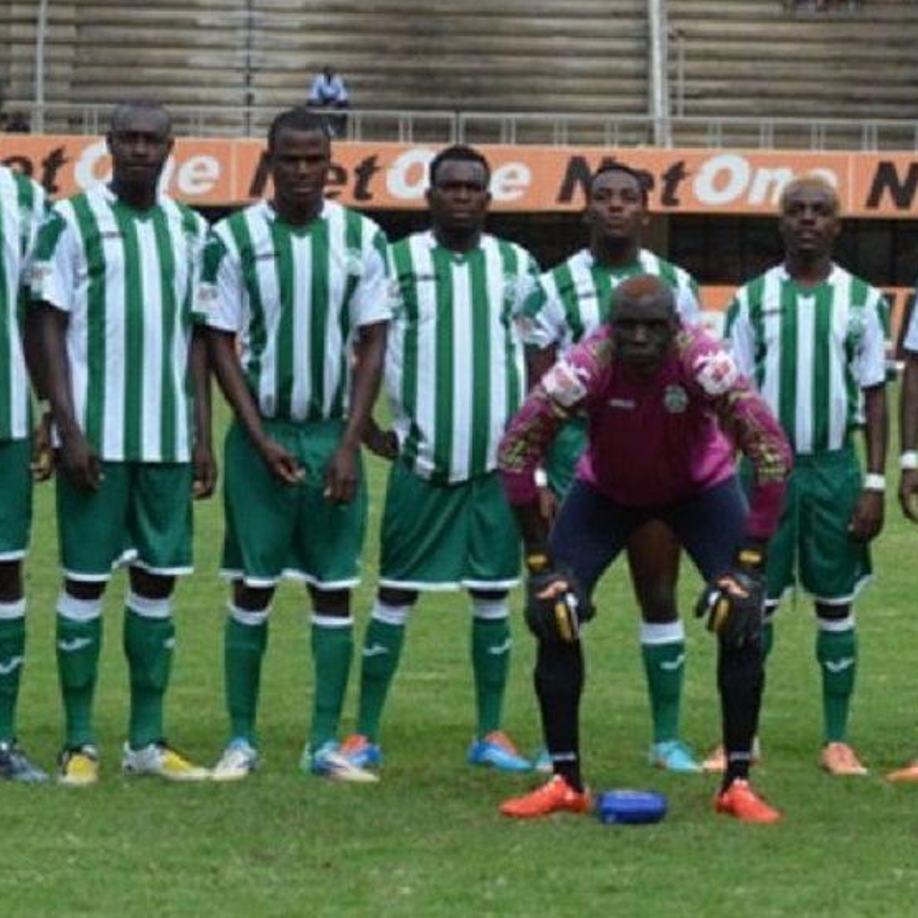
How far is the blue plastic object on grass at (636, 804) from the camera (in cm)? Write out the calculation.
Edges: (595, 807), (668, 807)
Physical span ≈ 25.3 cm
Span in pixels = 668 − 595 = 73 px
Focal length ≈ 3470 px
Distance from the camera = focal length × physical span ÷ span in pixels = 3470 × 25.3 ÷ 73 = 1202.6 cm
